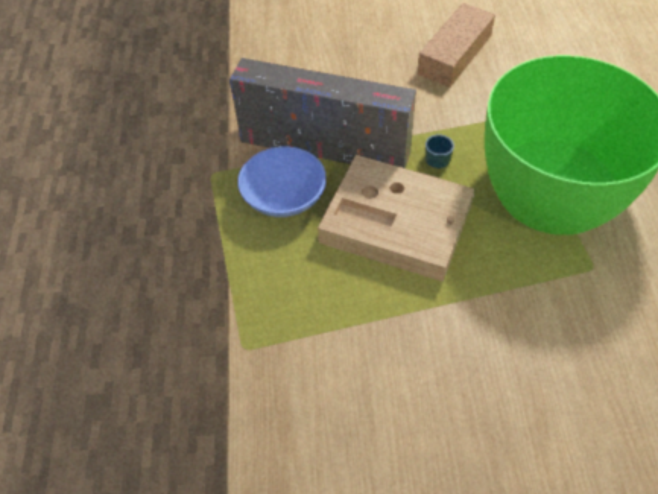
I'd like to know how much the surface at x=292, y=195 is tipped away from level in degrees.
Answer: 0 degrees
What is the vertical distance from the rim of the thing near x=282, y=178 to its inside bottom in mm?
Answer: 32mm
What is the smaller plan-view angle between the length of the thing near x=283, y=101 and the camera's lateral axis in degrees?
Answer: 16 degrees
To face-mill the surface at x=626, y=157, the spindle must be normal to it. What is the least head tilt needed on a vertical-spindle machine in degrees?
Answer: 71 degrees
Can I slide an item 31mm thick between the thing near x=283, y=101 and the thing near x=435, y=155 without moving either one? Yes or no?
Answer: No
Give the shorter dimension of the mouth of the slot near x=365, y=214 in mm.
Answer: 28mm
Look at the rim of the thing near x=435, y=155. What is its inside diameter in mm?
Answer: 32mm
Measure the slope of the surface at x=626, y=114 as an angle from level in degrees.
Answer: 82 degrees
